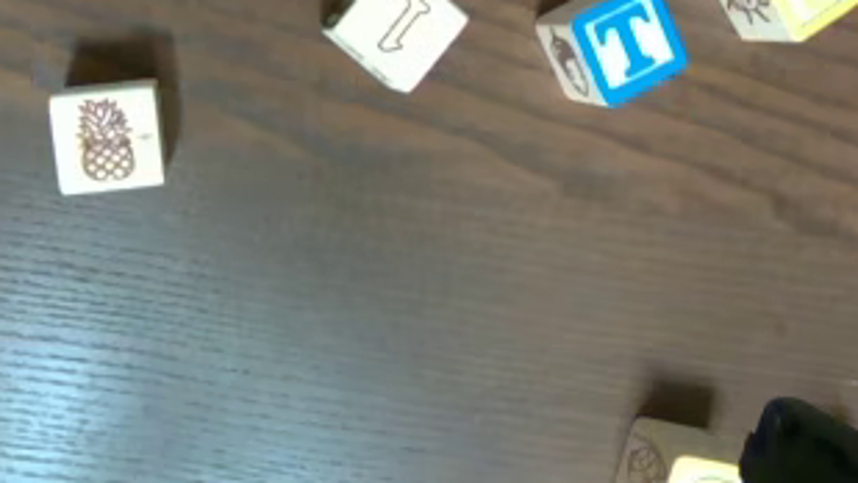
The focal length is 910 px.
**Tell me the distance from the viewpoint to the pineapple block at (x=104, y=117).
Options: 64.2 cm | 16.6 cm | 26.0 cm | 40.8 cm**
26.0 cm

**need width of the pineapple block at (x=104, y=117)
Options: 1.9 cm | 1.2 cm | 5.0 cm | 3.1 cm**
3.1 cm

